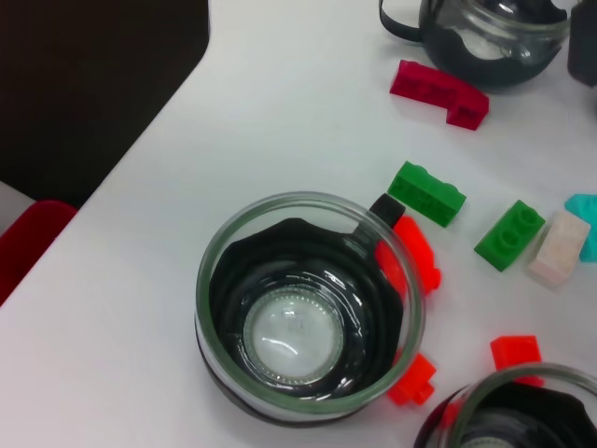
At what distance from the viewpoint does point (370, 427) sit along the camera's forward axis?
211mm

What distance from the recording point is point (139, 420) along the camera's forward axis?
19.9cm

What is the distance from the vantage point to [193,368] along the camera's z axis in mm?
211

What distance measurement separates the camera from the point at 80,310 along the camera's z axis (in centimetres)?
21.4

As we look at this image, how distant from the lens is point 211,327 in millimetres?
181

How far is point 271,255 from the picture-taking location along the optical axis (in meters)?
0.22

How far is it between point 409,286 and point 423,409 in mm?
48

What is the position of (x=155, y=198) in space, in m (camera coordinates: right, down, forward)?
(-0.063, -0.012, 0.241)

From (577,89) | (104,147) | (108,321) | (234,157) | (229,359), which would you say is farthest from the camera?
(104,147)

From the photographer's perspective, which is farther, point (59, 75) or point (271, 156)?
point (59, 75)

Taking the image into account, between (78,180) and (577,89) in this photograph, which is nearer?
(577,89)

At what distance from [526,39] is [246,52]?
13.5 centimetres

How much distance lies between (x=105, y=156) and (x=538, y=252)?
78.6 centimetres

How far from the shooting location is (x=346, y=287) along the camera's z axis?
0.22m

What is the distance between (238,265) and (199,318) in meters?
0.03

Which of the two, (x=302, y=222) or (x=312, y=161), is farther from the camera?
(x=312, y=161)

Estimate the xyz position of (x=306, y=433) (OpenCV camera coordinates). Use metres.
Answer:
(0.001, 0.075, 0.206)

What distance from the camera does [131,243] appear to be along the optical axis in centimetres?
22.9

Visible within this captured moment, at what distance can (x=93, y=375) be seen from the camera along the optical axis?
204mm

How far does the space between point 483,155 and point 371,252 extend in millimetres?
98

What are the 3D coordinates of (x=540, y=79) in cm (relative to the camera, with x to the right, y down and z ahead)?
(12.9, -8.0, 31.0)

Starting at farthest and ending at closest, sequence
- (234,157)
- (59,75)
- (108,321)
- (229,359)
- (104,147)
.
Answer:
1. (104,147)
2. (59,75)
3. (234,157)
4. (108,321)
5. (229,359)

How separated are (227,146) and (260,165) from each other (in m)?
0.02
